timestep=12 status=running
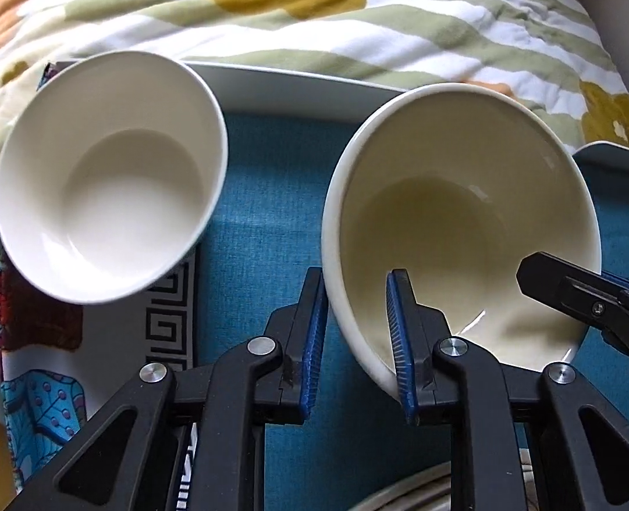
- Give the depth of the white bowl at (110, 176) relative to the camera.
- Somewhere near 6.5 inches.
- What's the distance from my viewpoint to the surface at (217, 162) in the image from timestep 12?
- Close to 5.2 inches.
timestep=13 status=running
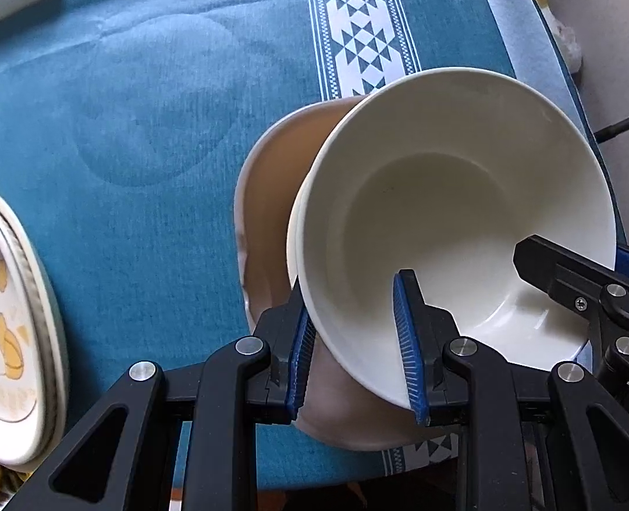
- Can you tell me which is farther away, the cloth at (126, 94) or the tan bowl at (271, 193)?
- The cloth is further.
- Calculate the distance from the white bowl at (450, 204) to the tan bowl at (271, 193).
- Straight line: 3.0 inches.
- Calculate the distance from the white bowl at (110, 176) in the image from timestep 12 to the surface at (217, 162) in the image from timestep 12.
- About 3.1 inches.
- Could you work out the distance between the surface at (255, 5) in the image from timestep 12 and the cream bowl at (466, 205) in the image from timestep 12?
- They're about 17.5 inches apart.
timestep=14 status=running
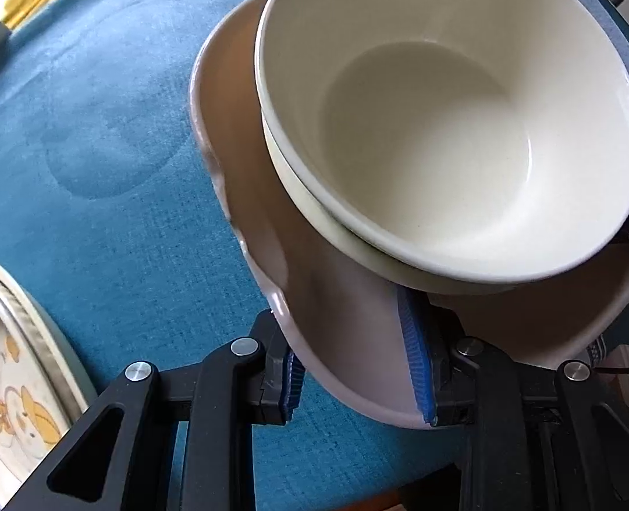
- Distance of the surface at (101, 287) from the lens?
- Its depth is about 6.6 inches.
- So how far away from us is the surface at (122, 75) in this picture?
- 6.8 inches or so.
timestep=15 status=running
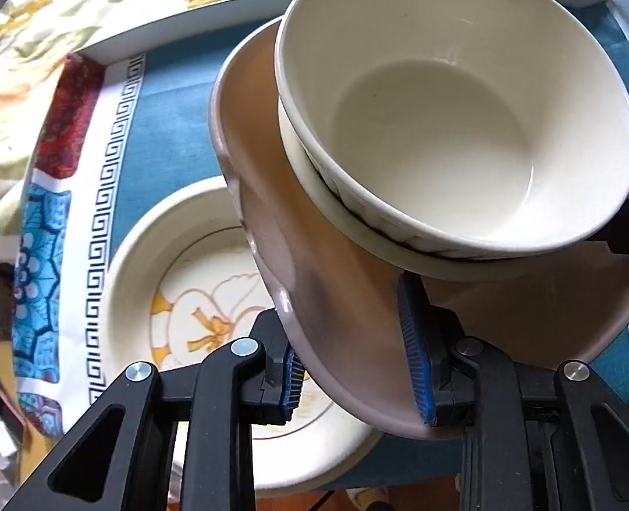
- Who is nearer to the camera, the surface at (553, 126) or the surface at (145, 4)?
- Should be the surface at (553, 126).
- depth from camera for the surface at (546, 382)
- About 2.6 inches from the camera.
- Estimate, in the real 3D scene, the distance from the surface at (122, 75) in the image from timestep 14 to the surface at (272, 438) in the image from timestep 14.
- It comes to 8.4 inches.
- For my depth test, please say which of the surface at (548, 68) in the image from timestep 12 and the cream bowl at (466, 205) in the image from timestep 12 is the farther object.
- Farther: the surface at (548, 68) in the image from timestep 12
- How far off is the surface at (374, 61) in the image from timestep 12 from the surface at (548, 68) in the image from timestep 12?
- It comes to 15.2 inches.
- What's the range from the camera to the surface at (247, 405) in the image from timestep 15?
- It's 2.9 inches away.
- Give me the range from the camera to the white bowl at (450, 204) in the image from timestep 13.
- Its depth is about 5.8 inches.
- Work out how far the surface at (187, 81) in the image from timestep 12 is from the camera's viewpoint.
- Estimated at 5.2 inches.
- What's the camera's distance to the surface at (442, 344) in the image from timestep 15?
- Estimated at 3.2 inches.
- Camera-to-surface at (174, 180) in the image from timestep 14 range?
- Roughly 6.6 inches.
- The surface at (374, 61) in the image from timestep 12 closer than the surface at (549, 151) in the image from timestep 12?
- No
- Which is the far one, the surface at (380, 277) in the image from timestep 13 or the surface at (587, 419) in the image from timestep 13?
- The surface at (380, 277) in the image from timestep 13 is deeper.
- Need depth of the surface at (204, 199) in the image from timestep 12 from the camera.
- About 6.3 inches from the camera.
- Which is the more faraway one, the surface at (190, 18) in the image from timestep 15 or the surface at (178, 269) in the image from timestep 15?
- It would be the surface at (190, 18) in the image from timestep 15.
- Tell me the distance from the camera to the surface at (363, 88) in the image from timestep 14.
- 4.6 inches or so.
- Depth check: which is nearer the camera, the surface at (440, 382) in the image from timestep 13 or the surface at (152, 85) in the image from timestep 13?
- The closer one is the surface at (440, 382) in the image from timestep 13.
